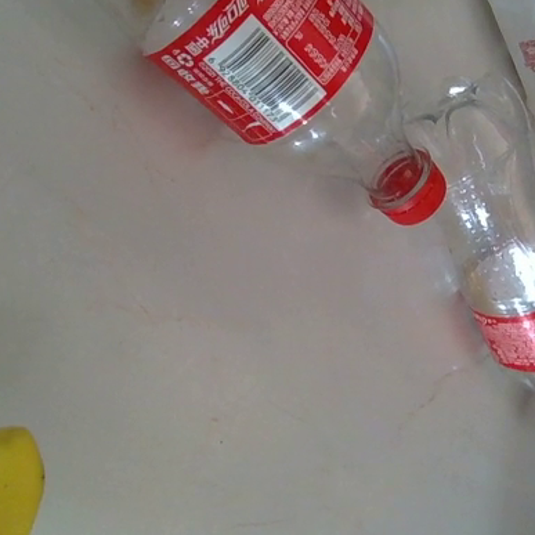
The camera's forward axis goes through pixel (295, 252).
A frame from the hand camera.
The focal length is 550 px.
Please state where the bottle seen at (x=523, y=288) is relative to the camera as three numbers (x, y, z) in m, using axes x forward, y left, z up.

[0.277, -0.116, -0.018]

